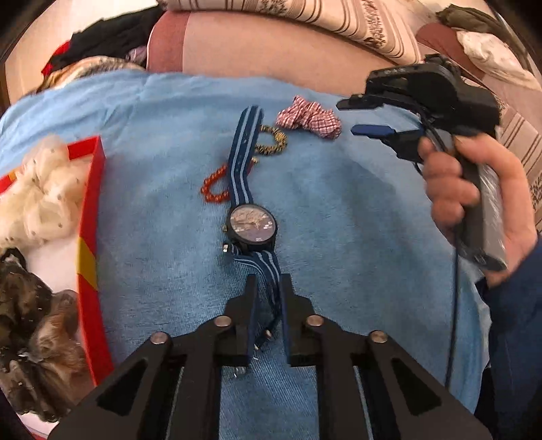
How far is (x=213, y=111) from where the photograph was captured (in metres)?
0.24

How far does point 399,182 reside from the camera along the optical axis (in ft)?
0.85

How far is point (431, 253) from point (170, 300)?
27.5 cm

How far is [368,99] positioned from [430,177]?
101 millimetres

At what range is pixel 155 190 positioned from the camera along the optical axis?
0.16 meters

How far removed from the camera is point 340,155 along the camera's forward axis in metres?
0.25

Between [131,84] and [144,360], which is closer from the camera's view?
[144,360]

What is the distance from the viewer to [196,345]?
0.06m

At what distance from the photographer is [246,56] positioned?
0.36 m

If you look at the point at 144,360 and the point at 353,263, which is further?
the point at 353,263

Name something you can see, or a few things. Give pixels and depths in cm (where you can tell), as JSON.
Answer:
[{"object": "navy striped-strap wristwatch", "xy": [252, 227], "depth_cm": 13.4}, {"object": "leopard-print beaded bracelet", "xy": [274, 142]}, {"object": "red-rimmed box", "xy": [91, 216], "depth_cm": 11.2}, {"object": "red bead bracelet", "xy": [213, 189]}]

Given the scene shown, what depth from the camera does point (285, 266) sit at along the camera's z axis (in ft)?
0.49

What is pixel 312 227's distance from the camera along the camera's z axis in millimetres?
177

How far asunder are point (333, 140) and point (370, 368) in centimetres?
28.0

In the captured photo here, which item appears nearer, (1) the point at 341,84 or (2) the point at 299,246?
(2) the point at 299,246

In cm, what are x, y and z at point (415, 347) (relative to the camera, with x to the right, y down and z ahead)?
(13.1, 10.9, 12.9)

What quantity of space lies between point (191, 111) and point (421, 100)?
26.6 centimetres

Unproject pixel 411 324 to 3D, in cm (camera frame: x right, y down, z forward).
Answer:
(12.9, 8.9, 14.2)
